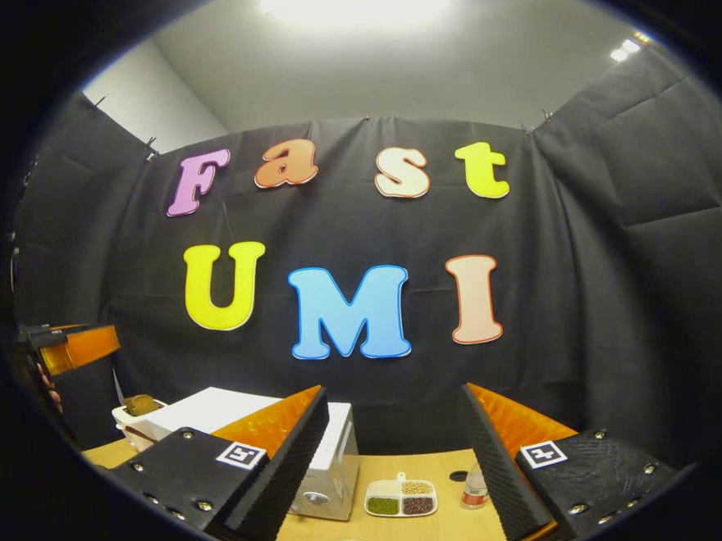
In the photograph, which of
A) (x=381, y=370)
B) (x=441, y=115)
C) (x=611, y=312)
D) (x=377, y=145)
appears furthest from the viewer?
(x=441, y=115)

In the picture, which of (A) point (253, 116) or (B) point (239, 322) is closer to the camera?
(B) point (239, 322)

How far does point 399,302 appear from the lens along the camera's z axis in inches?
29.94

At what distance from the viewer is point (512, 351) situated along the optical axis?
703 mm

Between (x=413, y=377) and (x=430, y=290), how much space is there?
12.02 inches

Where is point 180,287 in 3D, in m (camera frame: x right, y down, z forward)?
(-0.635, 0.057, 0.756)

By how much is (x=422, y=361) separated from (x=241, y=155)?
106.9cm

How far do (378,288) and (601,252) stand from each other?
686 mm

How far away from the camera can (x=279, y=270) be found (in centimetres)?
79.0

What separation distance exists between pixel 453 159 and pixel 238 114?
2091 mm

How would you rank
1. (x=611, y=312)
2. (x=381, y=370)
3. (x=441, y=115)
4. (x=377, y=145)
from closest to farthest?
1. (x=611, y=312)
2. (x=381, y=370)
3. (x=377, y=145)
4. (x=441, y=115)

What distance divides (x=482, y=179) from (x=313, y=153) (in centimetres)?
63.2

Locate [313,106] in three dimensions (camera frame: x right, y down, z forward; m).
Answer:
(-0.455, -1.556, 1.762)

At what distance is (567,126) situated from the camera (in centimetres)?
57.6

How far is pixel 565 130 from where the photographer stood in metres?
0.591

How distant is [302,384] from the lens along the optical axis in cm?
71.8

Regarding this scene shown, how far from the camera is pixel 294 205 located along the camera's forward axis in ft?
2.721

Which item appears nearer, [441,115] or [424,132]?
[424,132]

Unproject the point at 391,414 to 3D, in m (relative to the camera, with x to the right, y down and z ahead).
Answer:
(0.081, 0.499, 0.686)

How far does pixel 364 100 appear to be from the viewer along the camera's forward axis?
1.681 meters

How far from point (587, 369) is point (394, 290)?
643mm

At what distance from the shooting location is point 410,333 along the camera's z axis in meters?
0.740

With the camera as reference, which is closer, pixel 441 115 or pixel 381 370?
pixel 381 370
